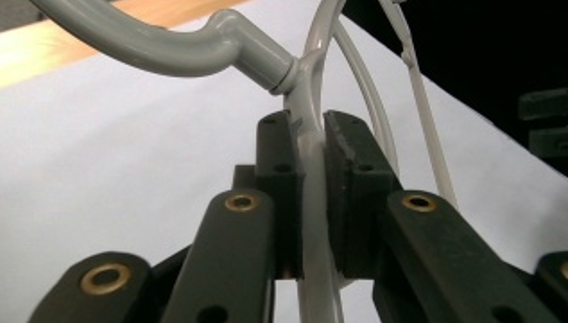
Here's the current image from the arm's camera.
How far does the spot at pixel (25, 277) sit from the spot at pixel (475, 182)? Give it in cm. ~43.3 centimeters
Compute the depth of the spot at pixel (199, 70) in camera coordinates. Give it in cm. ~10.2 centimeters
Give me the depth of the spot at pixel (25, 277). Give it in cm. ~27.1 centimeters
